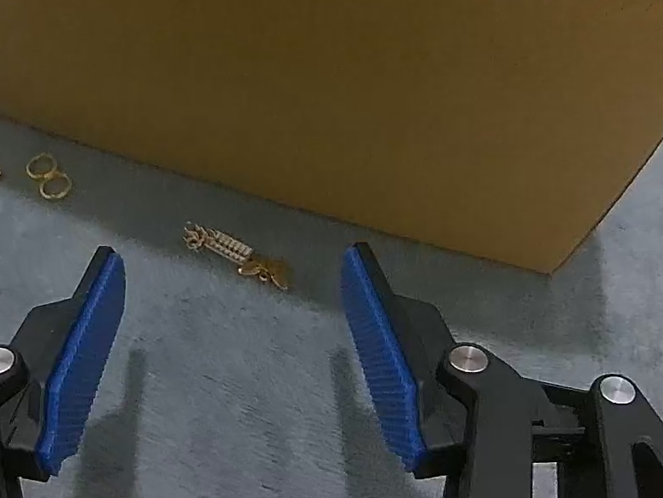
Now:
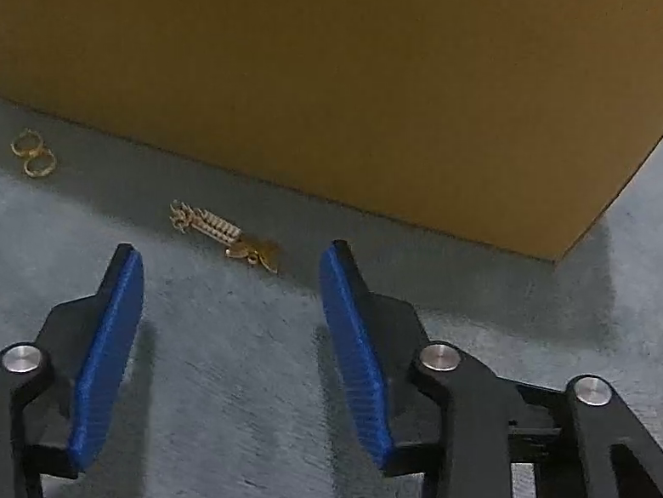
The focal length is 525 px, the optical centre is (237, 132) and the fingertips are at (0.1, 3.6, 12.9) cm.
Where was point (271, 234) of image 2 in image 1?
[280, 253]
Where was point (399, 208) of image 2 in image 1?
[401, 226]
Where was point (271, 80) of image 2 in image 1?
[280, 108]
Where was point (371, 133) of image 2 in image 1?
[375, 156]
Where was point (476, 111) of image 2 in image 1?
[473, 136]
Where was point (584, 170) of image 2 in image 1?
[576, 189]
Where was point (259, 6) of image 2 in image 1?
[268, 40]
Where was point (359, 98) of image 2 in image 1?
[364, 125]
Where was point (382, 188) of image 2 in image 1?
[386, 207]
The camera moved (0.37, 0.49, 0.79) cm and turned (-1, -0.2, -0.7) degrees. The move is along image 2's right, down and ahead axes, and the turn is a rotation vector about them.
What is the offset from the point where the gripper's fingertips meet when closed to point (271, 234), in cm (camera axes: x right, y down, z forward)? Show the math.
In image 1: (280, 253)
Lens distortion: small
Without the rotation = (280, 253) rotated by (1, 0.2, 0.7) degrees = (280, 244)
Parallax in y = 244 - 234 = 10 px
Pixels from centre = 244 - 132 = 112 px
Depth = (focal length · move down - pixels from centre · move ahead) / parallax = (525 · 0.49 - 112 · 0.79) / 10 = (257.25 - 88.48) / 10 = 168.77 / 10 = 16.9 cm
Right of the camera = (x - centre x) · depth / focal length = (271 - 237) · 16.9 / 525 = 1.1 cm
Down from the camera = (y - centre y) · depth / focal length = (234 - 132) · 16.9 / 525 = 3.3 cm
From the fingertips = (right, down, depth) - fingertips = (1.1, 3.3, 16.9) - (0.1, 3.6, 12.9) = (1.0, -0.3, 4.0) cm
Between the fingers? no
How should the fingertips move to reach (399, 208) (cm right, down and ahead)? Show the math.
In image 1: (401, 226)
Lens distortion: too large to triangulate
Depth by eye ≈ 15.7 cm
Right of the camera ≈ 5.0 cm
Down from the camera ≈ 2.4 cm
From the fingertips = (right, down, depth) - fingertips = (5.0, 2.4, 15.7) - (0.1, 3.6, 12.9) = (4.9, -1.2, 2.8) cm
Between the fingers? no
